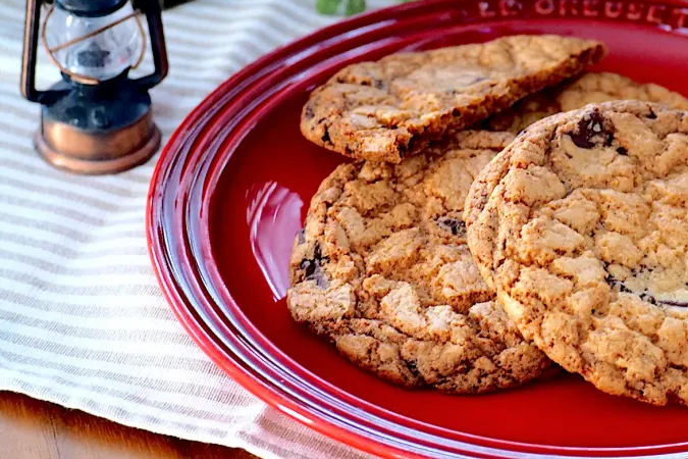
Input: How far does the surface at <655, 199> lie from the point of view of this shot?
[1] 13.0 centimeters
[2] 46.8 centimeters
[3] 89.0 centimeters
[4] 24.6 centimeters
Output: 2
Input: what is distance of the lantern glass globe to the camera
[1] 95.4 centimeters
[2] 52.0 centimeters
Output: 2
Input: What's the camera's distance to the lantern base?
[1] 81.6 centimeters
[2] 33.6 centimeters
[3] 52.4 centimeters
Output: 3
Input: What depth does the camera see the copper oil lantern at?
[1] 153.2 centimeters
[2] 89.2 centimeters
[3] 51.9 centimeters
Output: 3
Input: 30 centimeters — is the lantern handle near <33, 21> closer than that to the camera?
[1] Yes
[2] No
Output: 2
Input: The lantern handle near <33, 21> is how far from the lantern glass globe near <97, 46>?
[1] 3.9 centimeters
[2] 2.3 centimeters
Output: 2
